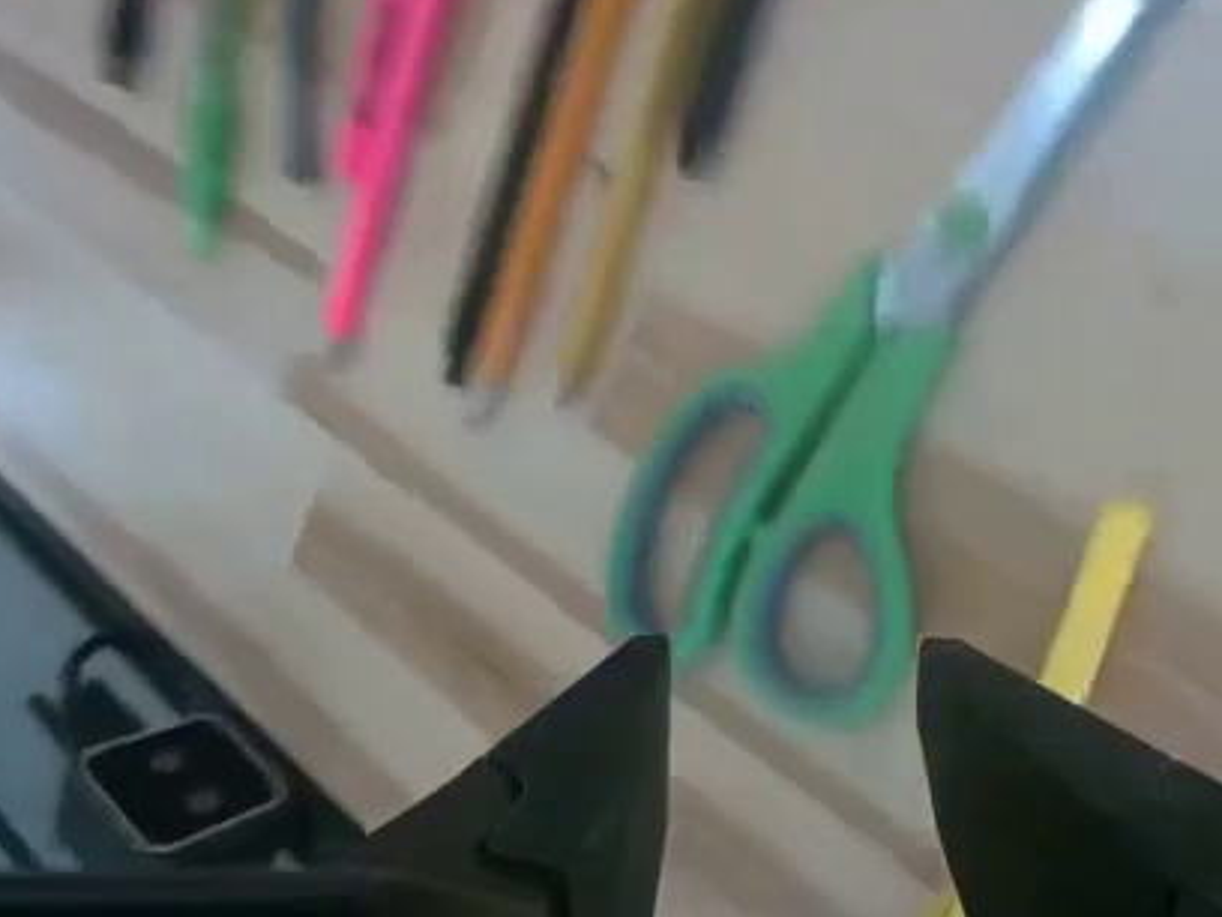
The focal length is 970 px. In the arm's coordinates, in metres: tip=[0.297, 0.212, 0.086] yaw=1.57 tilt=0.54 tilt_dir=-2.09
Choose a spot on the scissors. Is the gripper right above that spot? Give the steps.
Scissors: at (837, 397)
Going straight down, the gripper lands at: (986, 550)
Error right in the image: about -0.032 m
Error up in the image: about 0.032 m
Image right, in the arm's axes = (cos(yaw), sin(yaw)) = (cos(1.57), sin(1.57)) = (0.001, 1.000)
Image up, in the arm's axes = (-sin(yaw), cos(yaw)) = (-1.000, 0.001)
Move = error right * image right + error up * image up = -0.032 * (0.001, 1.000) + 0.032 * (-1.000, 0.001) = (-0.032, -0.032) m
Target = tip + move = (0.297, 0.212) + (-0.032, -0.032) = (0.265, 0.180) m
Length of the move = sqrt((-0.032)^2 + (-0.032)^2) = 0.045 m
Lined up (within 0.02 m)? 0.045 >= 0.02, so no
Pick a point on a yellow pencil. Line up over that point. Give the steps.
Yellow pencil: at (591, 292)
Going straight down, the gripper lands at: (986, 550)
Error right in the image: about -0.097 m
Error up in the image: about 0.057 m
Image right, in the arm's axes = (cos(yaw), sin(yaw)) = (cos(1.57), sin(1.57)) = (0.001, 1.000)
Image up, in the arm's axes = (-sin(yaw), cos(yaw)) = (-1.000, 0.001)
Move = error right * image right + error up * image up = -0.097 * (0.001, 1.000) + 0.057 * (-1.000, 0.001) = (-0.057, -0.097) m
Target = tip + move = (0.297, 0.212) + (-0.057, -0.097) = (0.240, 0.115) m
Length of the move = sqrt((-0.057)^2 + (-0.097)^2) = 0.113 m
Lined up already (within 0.02 m)? 0.113 >= 0.02, so no
